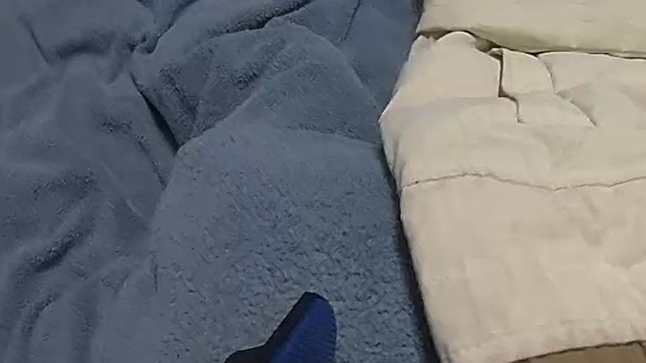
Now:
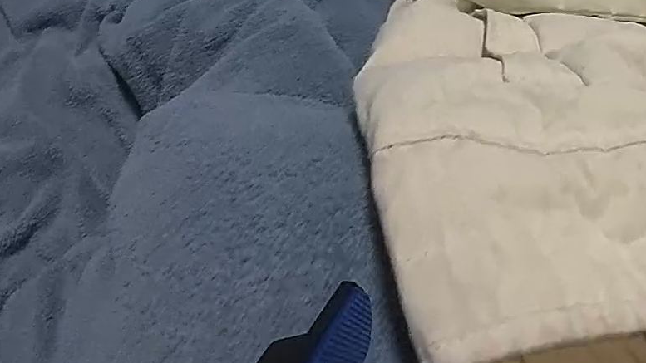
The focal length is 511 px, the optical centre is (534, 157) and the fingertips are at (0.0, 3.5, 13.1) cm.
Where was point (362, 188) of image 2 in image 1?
[392, 219]
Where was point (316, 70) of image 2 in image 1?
[343, 107]
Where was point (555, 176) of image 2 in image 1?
[563, 210]
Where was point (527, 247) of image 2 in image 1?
[535, 272]
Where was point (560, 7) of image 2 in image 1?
[573, 46]
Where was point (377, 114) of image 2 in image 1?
[403, 153]
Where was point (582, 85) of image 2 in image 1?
[589, 125]
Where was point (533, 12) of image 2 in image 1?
[547, 50]
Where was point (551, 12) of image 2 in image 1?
[564, 51]
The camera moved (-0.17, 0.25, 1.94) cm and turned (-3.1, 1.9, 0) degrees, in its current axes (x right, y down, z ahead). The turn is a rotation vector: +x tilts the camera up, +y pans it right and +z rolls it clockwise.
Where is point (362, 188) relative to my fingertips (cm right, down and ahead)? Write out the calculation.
Same point in image 1: (392, 219)
Lens distortion: too large to triangulate
Depth ≈ 14.2 cm
Right of the camera ≈ -5.0 cm
Down from the camera ≈ 0.9 cm
Offset = (right, down, depth) − fingertips = (-5.0, 0.9, 14.2) − (0.0, 3.5, 13.1) = (-5.0, -2.6, 1.1) cm
If I closed now, would that point be between the fingertips? no
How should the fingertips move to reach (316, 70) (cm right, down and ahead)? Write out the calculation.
Same point in image 1: (343, 107)
Lens distortion: too large to triangulate
Depth ≈ 26.5 cm
Right of the camera ≈ -12.3 cm
Down from the camera ≈ -4.9 cm
Offset = (right, down, depth) − fingertips = (-12.3, -4.9, 26.5) − (0.0, 3.5, 13.1) = (-12.3, -8.4, 13.4) cm
If I closed now, would that point be between the fingertips? no
